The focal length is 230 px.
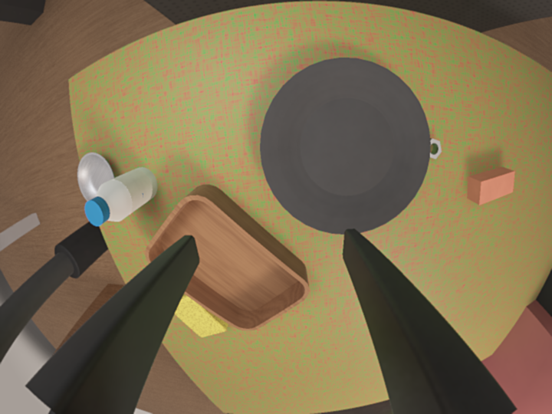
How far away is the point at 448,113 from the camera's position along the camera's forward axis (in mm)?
239

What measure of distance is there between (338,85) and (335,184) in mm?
123

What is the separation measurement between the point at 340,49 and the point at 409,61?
0.316 feet

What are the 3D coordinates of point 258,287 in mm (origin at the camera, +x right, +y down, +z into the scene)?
(-28, 130, 347)

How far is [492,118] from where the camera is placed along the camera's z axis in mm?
231

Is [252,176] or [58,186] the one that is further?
[58,186]

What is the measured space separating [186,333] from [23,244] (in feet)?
7.956

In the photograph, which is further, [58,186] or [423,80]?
[58,186]

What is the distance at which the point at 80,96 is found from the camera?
0.235 meters

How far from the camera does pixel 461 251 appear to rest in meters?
0.324

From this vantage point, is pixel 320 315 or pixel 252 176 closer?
pixel 252 176

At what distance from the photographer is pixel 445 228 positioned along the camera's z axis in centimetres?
30.6

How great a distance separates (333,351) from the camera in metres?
0.423

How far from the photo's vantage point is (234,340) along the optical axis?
41.1 centimetres

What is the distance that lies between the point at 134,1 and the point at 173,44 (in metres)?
1.034

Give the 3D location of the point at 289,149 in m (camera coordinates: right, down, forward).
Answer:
(0.016, -0.068, 0.261)

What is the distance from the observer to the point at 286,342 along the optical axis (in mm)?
408
